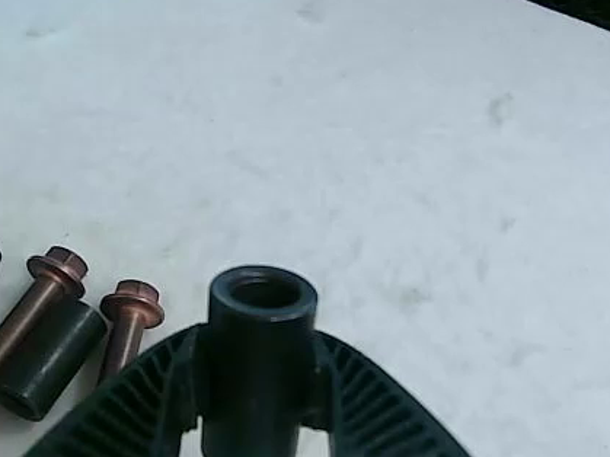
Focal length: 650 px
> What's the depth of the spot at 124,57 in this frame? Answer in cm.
approximately 31.7 cm
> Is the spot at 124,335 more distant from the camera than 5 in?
yes
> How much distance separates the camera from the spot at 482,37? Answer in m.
approximately 0.391 m
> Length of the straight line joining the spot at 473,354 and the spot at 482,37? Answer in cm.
approximately 22.4 cm
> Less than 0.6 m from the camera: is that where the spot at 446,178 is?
yes
